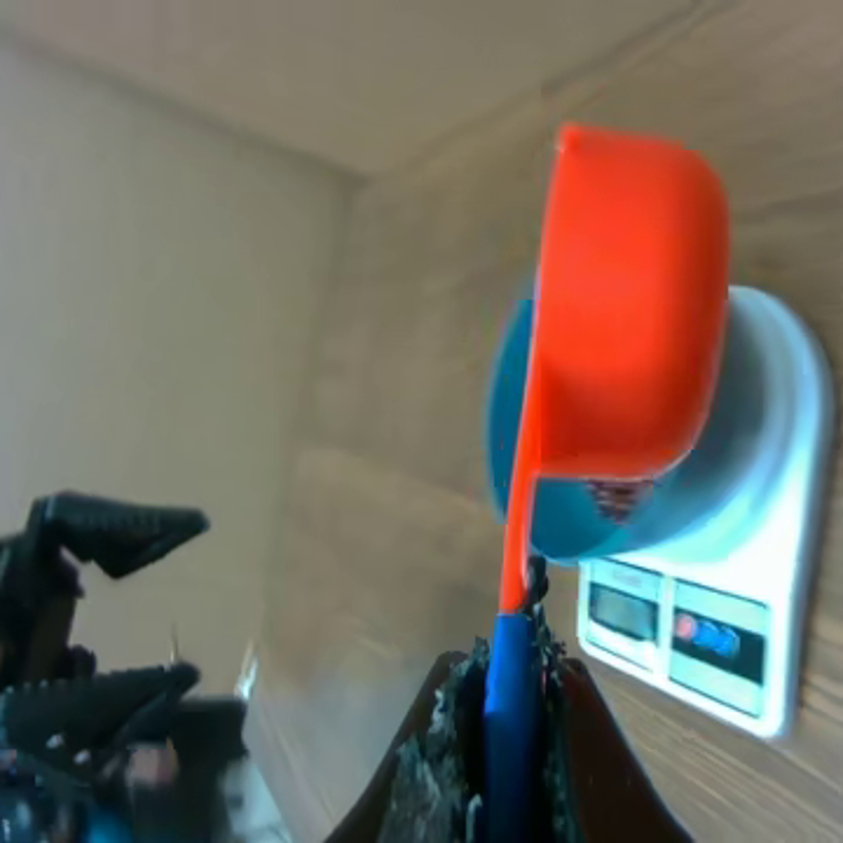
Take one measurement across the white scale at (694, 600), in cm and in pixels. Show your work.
True size ~ 21.6 cm
Edge pixels: (679, 699), (735, 286)
Size in pixels = sqrt((735 - 679)**2 + (699 - 286)**2) = 417 px
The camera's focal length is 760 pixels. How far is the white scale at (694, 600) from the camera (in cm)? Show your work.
Depth = focal length * true size / size in pixels = 760 * 21.6 / 417 = 39.4 cm
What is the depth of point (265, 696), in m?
1.005
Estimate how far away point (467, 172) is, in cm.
78.7
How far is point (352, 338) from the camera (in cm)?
98.2
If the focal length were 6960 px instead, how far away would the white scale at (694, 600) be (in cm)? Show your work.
Depth = focal length * true size / size in pixels = 6960 * 21.6 / 417 = 360.5 cm
